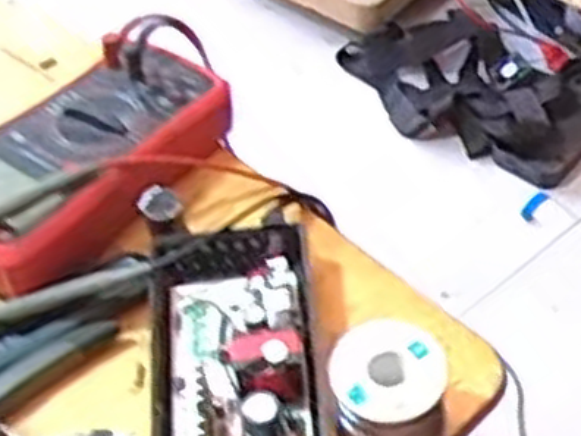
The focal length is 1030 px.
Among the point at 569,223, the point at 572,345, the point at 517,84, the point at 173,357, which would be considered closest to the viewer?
the point at 173,357

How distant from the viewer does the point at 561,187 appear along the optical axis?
1265mm

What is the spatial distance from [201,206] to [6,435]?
17.1 cm

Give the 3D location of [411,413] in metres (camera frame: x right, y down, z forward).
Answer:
(0.053, 0.086, 0.449)

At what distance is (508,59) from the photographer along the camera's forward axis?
139.2 centimetres

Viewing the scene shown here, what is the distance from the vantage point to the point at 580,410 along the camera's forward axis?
1.064m

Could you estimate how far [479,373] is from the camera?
0.512 metres

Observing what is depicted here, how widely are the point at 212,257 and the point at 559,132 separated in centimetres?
84.0

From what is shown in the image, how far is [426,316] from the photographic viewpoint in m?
0.535

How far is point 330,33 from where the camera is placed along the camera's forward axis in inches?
57.80

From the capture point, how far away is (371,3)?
1406 millimetres

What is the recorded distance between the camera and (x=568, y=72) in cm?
137.2

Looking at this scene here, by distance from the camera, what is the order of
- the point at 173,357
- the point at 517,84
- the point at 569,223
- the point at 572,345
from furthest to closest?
the point at 517,84 → the point at 569,223 → the point at 572,345 → the point at 173,357

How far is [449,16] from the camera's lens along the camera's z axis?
1.413 metres

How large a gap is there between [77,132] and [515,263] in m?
0.743

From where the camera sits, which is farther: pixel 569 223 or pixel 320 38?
pixel 320 38

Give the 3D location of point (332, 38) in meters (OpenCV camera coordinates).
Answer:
(0.059, -0.251, 1.464)

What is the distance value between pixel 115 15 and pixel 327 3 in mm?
342

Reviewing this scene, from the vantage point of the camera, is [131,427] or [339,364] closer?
[339,364]

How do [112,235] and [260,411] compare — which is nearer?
[260,411]

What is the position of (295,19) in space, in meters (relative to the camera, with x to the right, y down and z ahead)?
(0.008, -0.283, 1.495)

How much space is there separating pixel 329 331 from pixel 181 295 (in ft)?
0.263

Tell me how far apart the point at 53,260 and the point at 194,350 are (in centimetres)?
9.1
